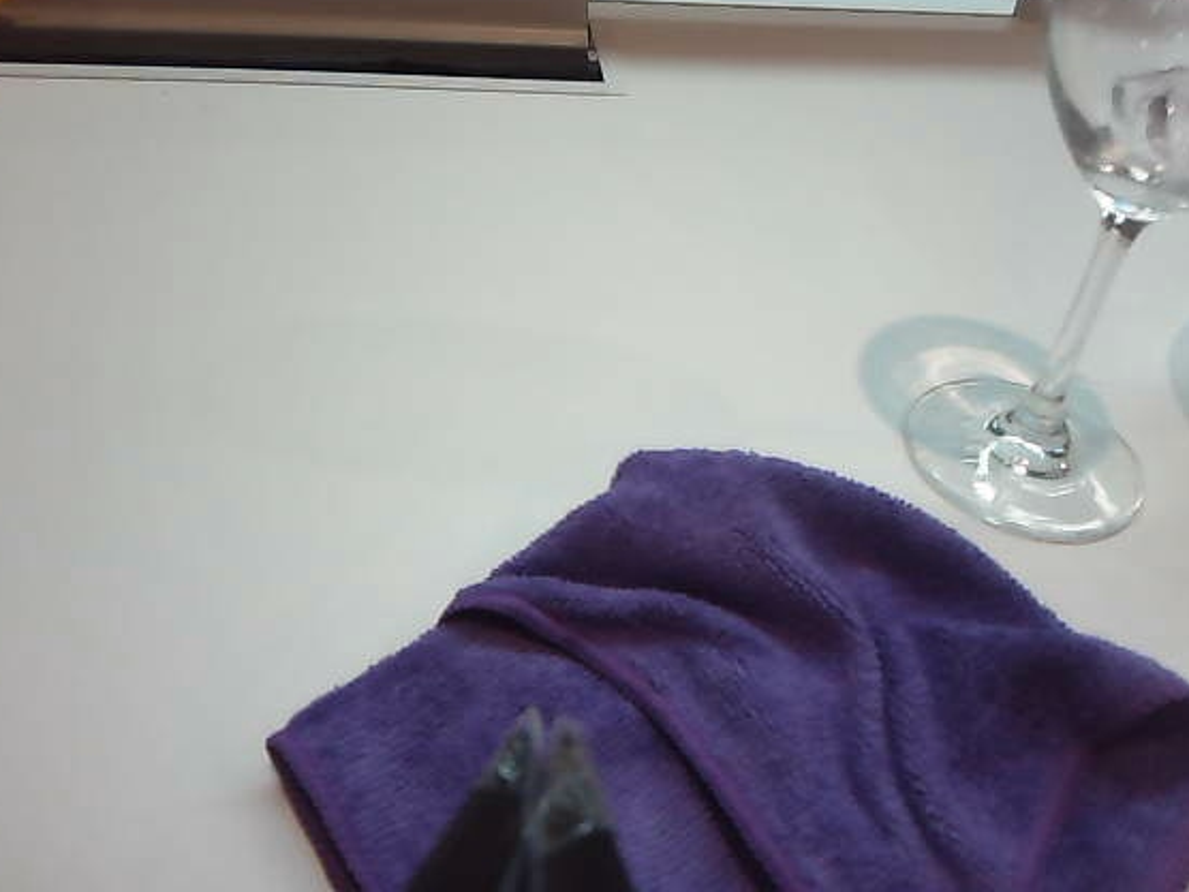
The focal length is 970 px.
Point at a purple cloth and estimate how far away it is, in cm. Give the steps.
Pixel: (790, 677)
Opposite edges: (366, 670), (1168, 670)
Apparent span = 1168 - 366 = 802 px
True span ≈ 17.2 cm
Depth = focal length * true span / apparent span = 970 * 17.2 / 802 = 20.8 cm
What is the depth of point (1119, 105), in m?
0.217
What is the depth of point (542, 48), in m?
0.541
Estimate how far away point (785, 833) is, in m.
0.189
